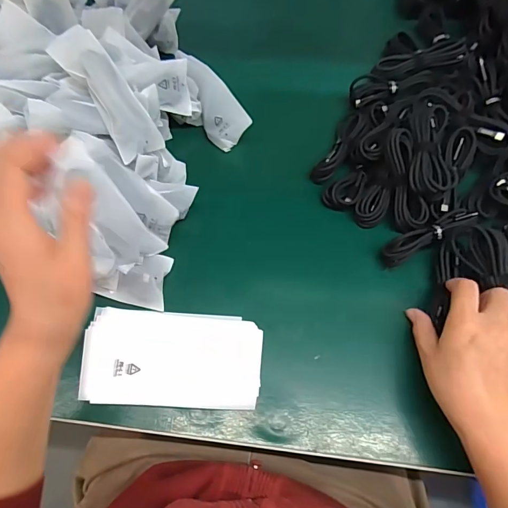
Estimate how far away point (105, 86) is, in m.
0.40
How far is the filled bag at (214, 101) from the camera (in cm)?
47.8
